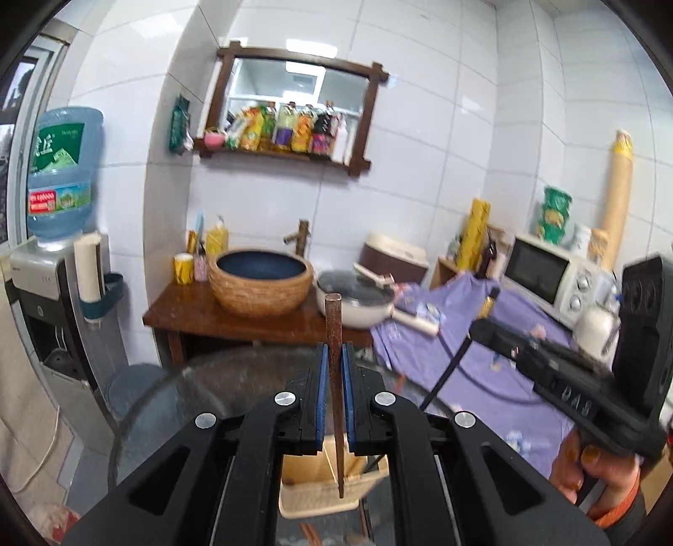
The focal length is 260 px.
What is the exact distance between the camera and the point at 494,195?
3.703 ft

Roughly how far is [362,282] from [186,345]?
2.274 feet

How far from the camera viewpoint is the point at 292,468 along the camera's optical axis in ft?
0.942

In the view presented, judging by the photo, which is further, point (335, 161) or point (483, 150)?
point (483, 150)

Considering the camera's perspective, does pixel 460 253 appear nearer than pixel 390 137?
No

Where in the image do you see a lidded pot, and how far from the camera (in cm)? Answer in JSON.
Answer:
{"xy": [358, 304], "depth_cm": 81.1}

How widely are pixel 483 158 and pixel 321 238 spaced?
1011mm

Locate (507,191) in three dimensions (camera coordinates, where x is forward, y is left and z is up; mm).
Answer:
(1038, -867, 460)

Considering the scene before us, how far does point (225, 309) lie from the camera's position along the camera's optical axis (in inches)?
32.86

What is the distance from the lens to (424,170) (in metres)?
1.129

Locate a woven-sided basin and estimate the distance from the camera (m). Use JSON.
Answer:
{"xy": [261, 286], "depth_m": 0.747}

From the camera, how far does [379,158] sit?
3.524 ft

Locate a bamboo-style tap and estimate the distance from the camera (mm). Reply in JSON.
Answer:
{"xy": [301, 234], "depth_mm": 1048}

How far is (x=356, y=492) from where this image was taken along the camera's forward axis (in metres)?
0.275

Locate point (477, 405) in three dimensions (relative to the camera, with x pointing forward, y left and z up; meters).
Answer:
(0.684, -0.463, -0.402)

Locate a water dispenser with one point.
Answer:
(55, 256)

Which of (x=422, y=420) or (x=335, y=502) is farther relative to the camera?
(x=335, y=502)

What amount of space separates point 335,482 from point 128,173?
3.000 ft

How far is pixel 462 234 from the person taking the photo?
1.290 metres

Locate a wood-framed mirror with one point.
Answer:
(294, 105)

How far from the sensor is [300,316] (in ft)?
2.942

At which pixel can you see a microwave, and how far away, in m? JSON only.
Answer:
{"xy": [547, 276], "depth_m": 0.741}

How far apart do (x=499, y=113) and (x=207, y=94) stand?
4.957 ft
